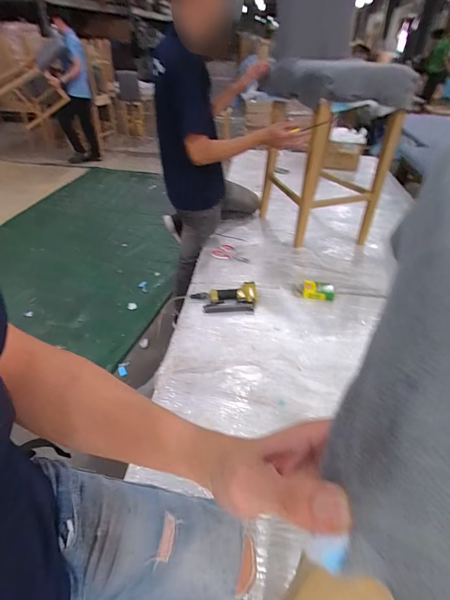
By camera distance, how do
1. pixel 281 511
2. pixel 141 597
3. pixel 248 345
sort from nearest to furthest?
1. pixel 281 511
2. pixel 141 597
3. pixel 248 345

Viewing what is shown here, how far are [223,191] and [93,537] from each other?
1.586m

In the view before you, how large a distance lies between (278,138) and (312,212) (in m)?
0.744

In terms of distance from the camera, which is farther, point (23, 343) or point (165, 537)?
point (165, 537)

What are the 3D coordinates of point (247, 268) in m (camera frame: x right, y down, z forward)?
(0.094, -0.137, 1.375)

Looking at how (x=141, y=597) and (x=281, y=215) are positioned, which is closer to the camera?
(x=141, y=597)

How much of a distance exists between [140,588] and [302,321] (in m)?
0.829

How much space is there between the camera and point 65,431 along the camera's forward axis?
287 millimetres

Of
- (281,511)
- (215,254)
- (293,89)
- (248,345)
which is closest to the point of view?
(281,511)

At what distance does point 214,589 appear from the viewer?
0.477 m

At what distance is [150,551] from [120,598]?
0.073 metres

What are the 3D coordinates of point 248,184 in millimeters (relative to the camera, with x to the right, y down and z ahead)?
(179, -897, 2496)

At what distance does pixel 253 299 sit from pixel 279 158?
1.680 m

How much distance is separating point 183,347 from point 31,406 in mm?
724

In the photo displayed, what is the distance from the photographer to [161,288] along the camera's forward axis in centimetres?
231.5

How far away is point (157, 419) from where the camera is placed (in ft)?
0.866

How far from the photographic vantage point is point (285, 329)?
3.530ft

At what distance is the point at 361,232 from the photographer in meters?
1.605

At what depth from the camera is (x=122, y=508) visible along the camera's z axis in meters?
0.460

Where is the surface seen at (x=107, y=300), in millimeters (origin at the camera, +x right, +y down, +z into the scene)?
(-823, 5, 2248)

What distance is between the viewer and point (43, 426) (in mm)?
295

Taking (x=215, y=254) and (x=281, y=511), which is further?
(x=215, y=254)

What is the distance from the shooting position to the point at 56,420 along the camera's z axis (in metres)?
0.289
